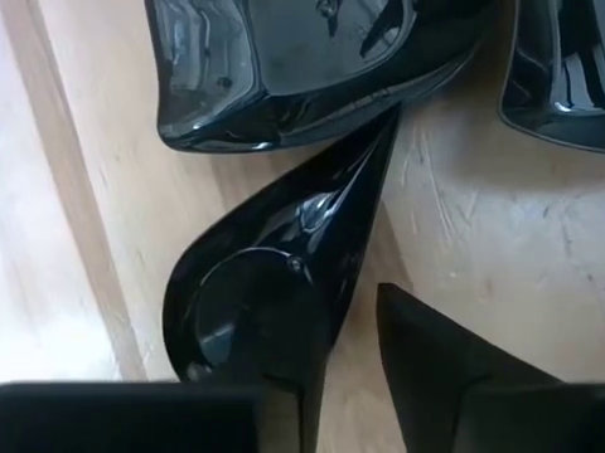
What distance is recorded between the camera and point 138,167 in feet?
0.454

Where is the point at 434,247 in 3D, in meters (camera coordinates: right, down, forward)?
(0.035, 0.006, 0.109)

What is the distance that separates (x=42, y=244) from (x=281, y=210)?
10.6cm

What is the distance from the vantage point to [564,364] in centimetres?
10.0

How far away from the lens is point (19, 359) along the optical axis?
15.6 centimetres

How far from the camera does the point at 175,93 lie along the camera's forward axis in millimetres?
99

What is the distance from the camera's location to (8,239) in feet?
0.517

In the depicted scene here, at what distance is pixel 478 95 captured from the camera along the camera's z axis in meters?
0.100

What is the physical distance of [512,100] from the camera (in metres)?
0.081

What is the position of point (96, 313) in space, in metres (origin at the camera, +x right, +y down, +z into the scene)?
(-0.072, 0.031, 0.145)

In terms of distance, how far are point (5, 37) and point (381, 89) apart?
0.492 feet

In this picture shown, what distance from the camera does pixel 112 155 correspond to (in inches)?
5.57

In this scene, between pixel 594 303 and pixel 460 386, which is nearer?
pixel 460 386

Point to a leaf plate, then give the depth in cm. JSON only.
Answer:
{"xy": [262, 302], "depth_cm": 9.7}

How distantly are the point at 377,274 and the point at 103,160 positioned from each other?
0.100 metres

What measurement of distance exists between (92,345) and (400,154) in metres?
0.123

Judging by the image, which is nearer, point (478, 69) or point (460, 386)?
point (460, 386)

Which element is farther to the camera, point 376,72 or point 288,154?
point 288,154
